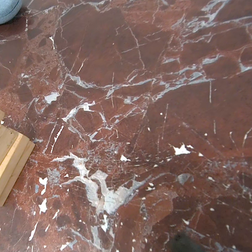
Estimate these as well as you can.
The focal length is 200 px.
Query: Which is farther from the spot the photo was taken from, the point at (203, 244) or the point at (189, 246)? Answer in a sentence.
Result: My answer is the point at (203, 244).
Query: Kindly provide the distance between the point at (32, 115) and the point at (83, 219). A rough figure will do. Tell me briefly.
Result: Looks like 5 inches.
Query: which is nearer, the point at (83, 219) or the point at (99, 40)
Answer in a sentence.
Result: The point at (83, 219) is the nearer one.
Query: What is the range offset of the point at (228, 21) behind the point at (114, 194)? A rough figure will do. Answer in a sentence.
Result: Depth difference is 2 inches.
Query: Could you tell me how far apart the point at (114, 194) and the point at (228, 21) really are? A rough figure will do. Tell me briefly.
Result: Roughly 8 inches in a straight line.
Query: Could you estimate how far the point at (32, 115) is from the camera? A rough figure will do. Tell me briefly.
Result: Roughly 10 inches.
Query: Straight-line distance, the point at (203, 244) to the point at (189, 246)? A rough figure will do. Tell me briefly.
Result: approx 4 inches
